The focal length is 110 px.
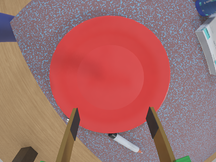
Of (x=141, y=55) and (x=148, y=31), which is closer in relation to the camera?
(x=148, y=31)

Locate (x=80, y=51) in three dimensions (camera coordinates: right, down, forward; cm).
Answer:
(-4.7, -5.1, 17.9)

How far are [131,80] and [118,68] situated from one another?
35 millimetres

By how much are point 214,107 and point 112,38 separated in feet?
1.28

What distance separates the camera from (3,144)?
48.63 inches

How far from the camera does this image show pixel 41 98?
3.078ft

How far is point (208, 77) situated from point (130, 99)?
0.23 m

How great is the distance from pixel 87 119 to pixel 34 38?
198 mm

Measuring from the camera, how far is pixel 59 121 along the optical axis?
1017 millimetres

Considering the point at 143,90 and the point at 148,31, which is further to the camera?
the point at 143,90

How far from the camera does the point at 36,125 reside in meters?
1.04

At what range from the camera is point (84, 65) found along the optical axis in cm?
19.1

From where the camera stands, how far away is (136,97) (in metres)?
0.21

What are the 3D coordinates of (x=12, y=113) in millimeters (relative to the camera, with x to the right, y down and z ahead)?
(-1232, 422, 998)

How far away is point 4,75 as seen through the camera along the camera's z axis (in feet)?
2.81

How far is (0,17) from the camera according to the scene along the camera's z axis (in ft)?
0.49
